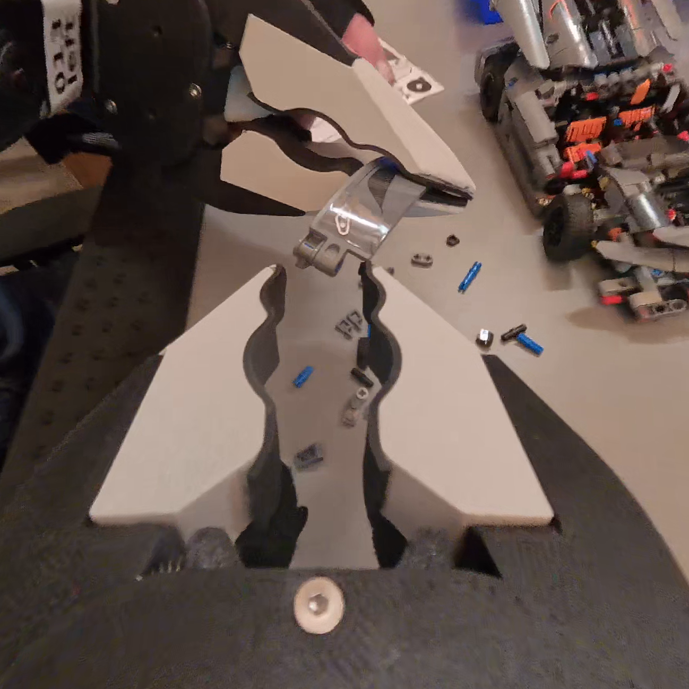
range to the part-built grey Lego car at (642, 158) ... 27 centimetres.
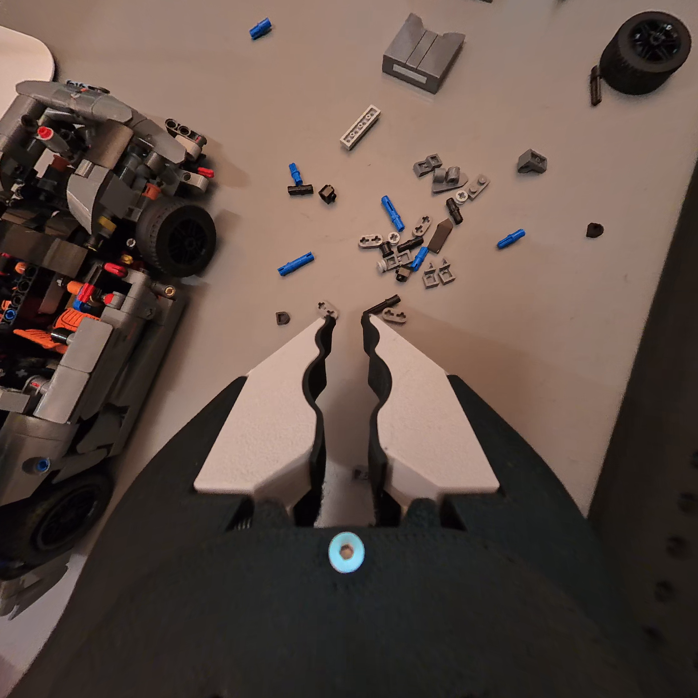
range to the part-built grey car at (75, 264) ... 15 centimetres.
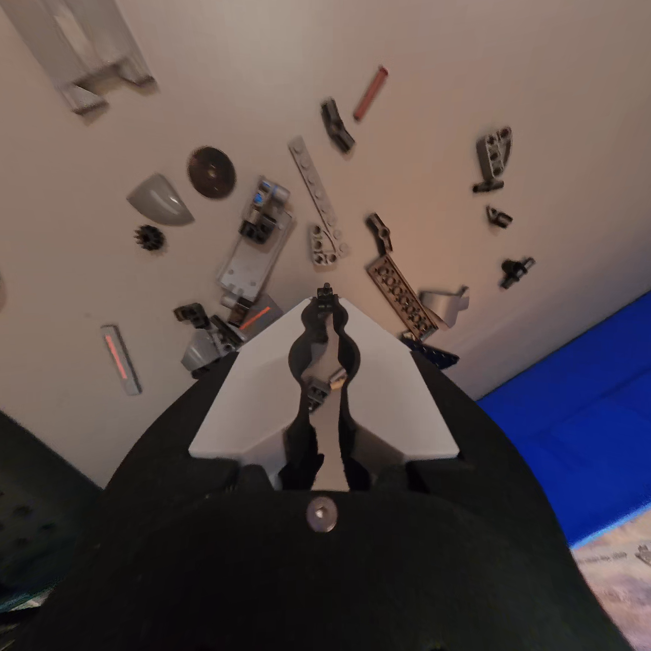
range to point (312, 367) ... 19 centimetres.
